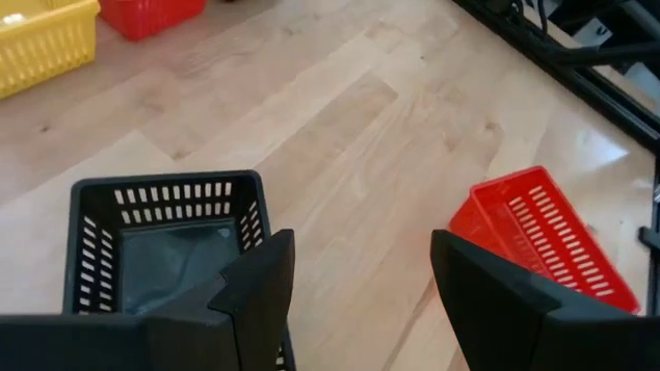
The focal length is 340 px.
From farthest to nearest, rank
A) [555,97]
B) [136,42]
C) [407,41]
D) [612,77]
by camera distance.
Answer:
[612,77] → [555,97] → [407,41] → [136,42]

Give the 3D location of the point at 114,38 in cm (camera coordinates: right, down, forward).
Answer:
(-20.4, -13.9, 31.9)

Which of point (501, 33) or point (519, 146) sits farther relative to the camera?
point (501, 33)

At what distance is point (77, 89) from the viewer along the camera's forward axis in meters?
0.28

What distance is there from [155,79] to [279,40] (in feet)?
0.48

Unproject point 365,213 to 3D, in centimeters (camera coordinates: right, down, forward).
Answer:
(3.3, 2.6, 31.4)

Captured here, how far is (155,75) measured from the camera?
0.31 metres

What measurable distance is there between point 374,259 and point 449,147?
0.588 ft

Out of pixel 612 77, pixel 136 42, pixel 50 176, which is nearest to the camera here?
pixel 50 176

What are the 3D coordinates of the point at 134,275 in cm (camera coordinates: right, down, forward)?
(-13.5, 6.2, 23.1)

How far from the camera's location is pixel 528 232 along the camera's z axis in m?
0.36

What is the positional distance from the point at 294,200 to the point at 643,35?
79.2cm

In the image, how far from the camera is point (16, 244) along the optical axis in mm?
220

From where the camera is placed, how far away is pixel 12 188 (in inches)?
9.23

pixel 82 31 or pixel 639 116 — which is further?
pixel 639 116

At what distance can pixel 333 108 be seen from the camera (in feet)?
1.19

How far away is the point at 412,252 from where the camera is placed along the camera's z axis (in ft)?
1.02

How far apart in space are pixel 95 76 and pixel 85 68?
12 millimetres

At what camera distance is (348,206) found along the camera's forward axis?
0.31 meters

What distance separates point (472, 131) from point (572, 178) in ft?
0.51

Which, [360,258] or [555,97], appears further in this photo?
[555,97]

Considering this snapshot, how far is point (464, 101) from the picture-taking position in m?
0.45

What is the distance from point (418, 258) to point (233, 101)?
0.23m
